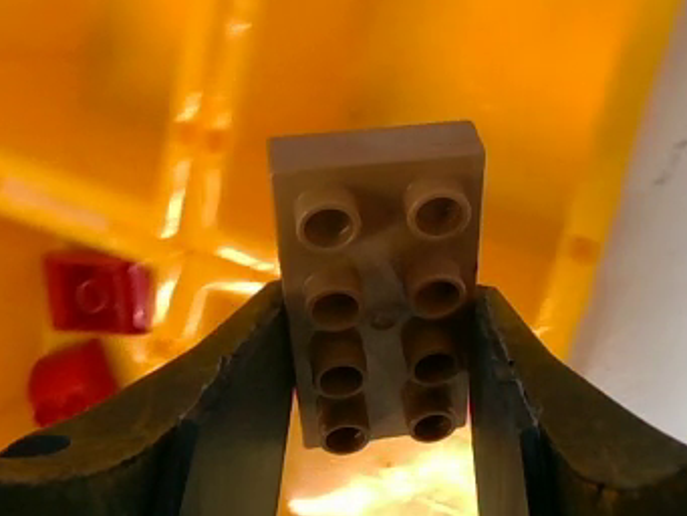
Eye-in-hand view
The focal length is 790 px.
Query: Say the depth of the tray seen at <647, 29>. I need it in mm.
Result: 183 mm
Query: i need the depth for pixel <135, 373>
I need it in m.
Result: 0.357 m
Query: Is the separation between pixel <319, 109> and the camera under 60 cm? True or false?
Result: true
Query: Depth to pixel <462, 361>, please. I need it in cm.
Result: 14.3 cm
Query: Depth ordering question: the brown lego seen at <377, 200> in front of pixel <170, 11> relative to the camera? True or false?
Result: true
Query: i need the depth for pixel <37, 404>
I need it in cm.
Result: 35.9 cm
